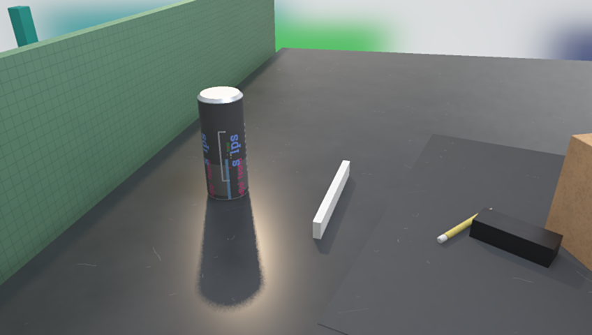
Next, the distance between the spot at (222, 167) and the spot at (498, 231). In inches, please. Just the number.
12
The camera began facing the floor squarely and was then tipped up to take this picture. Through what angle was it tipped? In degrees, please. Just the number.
63
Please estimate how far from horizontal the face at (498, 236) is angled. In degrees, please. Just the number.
90
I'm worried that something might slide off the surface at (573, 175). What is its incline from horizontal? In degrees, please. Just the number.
90
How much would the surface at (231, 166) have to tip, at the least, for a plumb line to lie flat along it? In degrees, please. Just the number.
0
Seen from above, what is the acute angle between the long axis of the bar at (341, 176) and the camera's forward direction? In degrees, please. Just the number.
18
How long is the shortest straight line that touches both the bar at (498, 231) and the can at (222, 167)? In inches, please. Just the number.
11
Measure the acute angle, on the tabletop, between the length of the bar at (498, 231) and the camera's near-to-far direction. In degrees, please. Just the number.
47
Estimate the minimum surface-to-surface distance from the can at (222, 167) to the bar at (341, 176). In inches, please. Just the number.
4
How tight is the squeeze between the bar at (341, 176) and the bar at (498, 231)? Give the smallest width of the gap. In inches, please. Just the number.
6
